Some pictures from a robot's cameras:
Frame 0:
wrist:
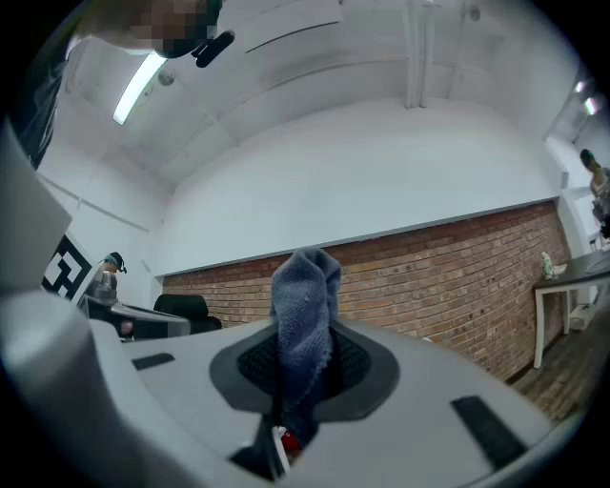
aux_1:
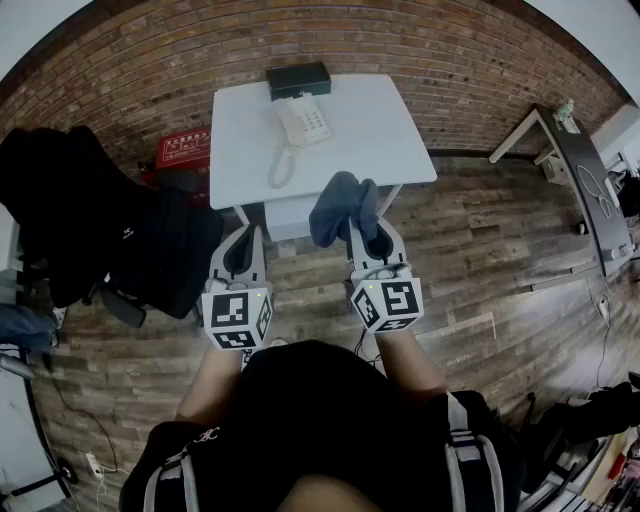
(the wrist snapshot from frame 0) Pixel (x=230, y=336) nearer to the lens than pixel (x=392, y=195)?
Yes
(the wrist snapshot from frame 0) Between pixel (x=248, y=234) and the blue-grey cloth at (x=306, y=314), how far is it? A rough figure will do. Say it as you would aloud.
One hundred twelve centimetres
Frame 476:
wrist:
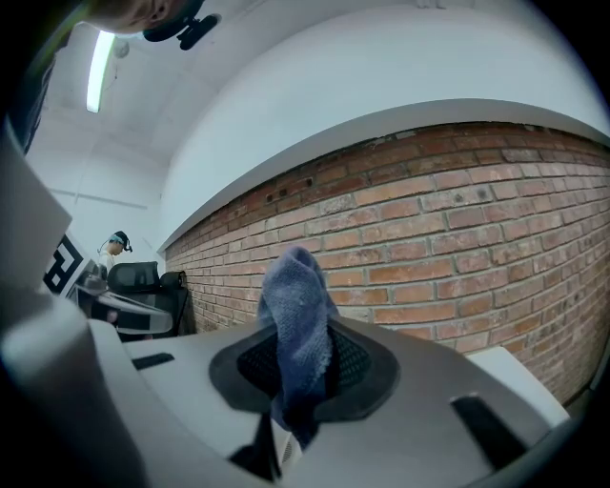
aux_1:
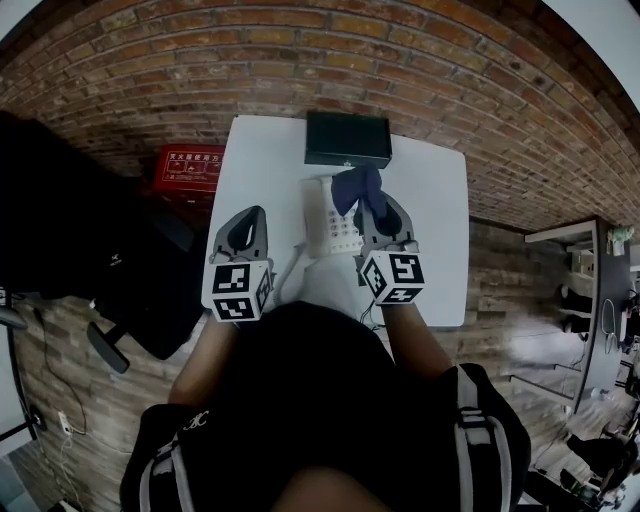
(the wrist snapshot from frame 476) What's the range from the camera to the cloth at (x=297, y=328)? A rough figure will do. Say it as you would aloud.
Eight centimetres
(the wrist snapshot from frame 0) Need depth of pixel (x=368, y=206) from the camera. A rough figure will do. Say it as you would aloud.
Eighty-seven centimetres
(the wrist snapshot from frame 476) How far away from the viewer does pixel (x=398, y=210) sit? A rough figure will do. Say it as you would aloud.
Thirty-six centimetres
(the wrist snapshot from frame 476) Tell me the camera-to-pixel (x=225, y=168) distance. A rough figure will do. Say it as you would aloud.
Fifty-seven centimetres
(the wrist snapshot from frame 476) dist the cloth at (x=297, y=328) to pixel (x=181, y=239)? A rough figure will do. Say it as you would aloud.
One hundred seventy-three centimetres
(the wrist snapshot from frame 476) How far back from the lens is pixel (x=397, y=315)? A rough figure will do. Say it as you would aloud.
Thirty-four centimetres
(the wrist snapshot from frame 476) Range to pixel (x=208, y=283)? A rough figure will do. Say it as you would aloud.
Eighty-three centimetres
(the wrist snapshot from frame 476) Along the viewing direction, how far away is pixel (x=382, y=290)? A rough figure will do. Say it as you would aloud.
Thirty-seven centimetres
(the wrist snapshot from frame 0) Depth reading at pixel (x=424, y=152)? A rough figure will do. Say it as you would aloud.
Eighty-six centimetres
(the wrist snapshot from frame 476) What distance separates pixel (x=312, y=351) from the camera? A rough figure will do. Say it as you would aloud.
Eight centimetres
